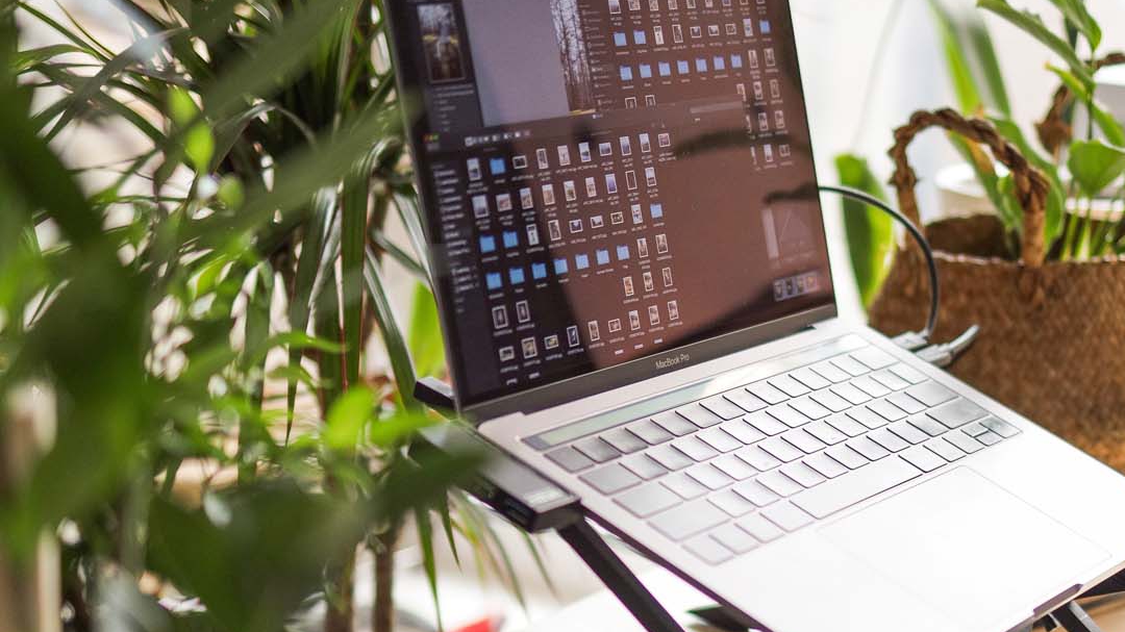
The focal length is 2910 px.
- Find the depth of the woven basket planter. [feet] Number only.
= 4.8
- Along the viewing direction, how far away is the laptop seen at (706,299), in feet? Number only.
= 4.1
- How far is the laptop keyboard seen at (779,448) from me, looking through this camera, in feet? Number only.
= 4.0
